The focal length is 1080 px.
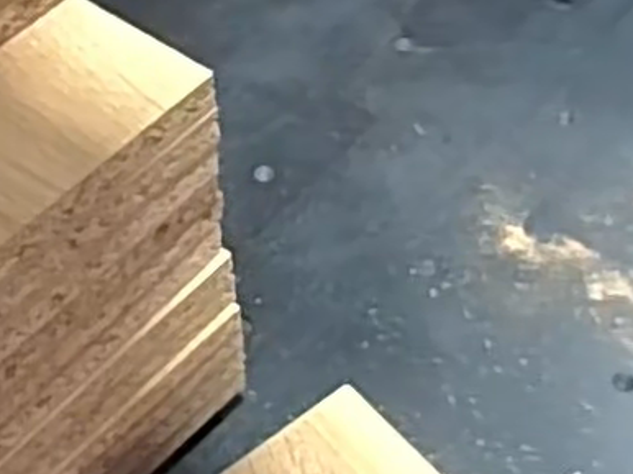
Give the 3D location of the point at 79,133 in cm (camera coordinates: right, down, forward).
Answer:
(-7.2, -3.2, 32.6)

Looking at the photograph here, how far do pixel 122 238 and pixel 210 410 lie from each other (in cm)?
13.9

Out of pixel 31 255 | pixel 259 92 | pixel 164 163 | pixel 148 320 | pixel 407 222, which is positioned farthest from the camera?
pixel 259 92

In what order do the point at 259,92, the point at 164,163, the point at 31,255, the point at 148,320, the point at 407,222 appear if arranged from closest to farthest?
1. the point at 31,255
2. the point at 164,163
3. the point at 148,320
4. the point at 407,222
5. the point at 259,92

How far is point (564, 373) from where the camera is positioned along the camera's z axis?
1.669 ft

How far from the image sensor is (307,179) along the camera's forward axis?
585 millimetres

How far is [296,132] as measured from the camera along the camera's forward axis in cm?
60.6

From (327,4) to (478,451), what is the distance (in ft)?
1.025

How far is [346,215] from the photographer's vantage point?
1.873ft

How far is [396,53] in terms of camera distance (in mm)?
646

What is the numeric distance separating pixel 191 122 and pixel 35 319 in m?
0.080

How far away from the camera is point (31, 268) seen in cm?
31.7

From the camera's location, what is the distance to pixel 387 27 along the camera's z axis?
0.660m

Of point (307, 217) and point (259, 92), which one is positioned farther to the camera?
point (259, 92)

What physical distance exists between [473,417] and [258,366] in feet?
0.328

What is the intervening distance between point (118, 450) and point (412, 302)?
0.579 feet

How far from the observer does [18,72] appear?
34.4 cm

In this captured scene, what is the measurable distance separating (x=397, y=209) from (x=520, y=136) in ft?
0.279

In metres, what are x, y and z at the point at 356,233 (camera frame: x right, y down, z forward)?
(0.020, -0.002, 0.564)

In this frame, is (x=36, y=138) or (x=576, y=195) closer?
(x=36, y=138)

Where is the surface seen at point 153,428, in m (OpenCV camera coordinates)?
(-0.066, 0.078, 0.435)

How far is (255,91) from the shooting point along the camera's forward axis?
641 millimetres
